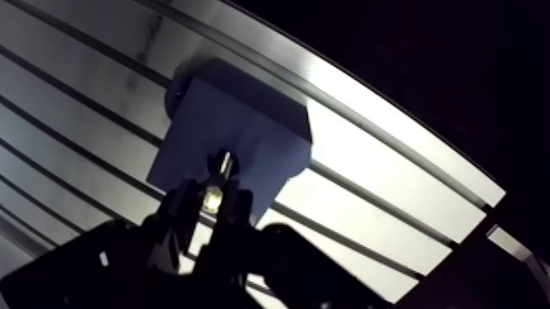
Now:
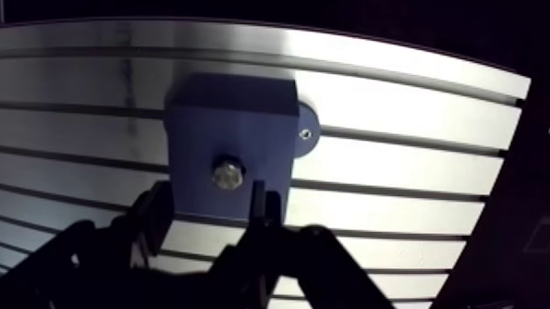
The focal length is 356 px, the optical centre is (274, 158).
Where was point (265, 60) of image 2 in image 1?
[285, 76]
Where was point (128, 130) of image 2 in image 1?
[128, 84]
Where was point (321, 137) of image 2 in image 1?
[306, 169]
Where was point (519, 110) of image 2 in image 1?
[483, 214]
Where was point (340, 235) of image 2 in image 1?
hidden
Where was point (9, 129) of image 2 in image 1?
[10, 28]
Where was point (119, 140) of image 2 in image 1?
[114, 88]
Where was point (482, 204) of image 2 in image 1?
[416, 282]
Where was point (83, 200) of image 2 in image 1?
[51, 129]
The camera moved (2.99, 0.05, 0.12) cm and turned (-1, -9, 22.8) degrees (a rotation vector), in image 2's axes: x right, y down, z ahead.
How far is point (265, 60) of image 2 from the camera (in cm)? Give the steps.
Match in image 1: (285, 76)
Lens distortion: small
Without the rotation = (285, 76) rotated by (1, 9, -22.8) degrees = (306, 60)
Parallax in x = 306 - 265 = 41 px
Pixels from centre = 306 - 274 = 32 px
Depth = (focal length * move right - pixels from centre * move ahead) / parallax = (356 * 2.99 - 32 * 0.12) / 41 = (1064.44 - 3.84) / 41 = 1060.6 / 41 = 25.9 cm
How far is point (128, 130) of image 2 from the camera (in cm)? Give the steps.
Match in image 1: (128, 84)
Lens distortion: too large to triangulate
Depth by eye ~ 27.5 cm
